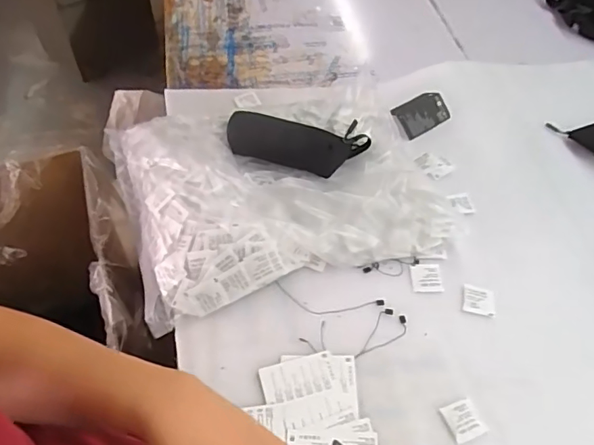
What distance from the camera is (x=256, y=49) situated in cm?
100.5

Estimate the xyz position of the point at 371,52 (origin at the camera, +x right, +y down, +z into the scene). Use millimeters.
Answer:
(223, -507, 1473)

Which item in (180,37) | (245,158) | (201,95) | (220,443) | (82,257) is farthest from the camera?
(82,257)

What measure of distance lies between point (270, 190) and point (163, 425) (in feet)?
1.36

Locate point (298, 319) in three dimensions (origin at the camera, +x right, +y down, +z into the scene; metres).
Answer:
(0.002, 0.125, 0.635)

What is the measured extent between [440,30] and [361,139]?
0.60 meters

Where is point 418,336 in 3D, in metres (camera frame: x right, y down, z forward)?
(0.154, 0.145, 0.628)

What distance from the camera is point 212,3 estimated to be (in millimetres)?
1103

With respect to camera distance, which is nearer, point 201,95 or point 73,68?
point 201,95

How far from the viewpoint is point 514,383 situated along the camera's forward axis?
1.976 ft

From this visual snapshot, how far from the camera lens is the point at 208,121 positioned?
0.81m

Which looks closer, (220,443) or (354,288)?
(220,443)

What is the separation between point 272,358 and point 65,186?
75.8 cm

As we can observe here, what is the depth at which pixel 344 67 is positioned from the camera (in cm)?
99.3

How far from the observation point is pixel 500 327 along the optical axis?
647mm

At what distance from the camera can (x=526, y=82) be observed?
965mm

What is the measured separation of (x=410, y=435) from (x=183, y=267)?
1.099ft

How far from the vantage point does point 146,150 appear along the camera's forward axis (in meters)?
0.76

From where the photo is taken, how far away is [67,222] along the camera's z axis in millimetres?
1139

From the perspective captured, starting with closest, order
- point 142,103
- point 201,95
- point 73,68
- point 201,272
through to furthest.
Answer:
point 201,272 < point 201,95 < point 142,103 < point 73,68

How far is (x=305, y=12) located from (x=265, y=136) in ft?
1.48

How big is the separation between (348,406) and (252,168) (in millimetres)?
374
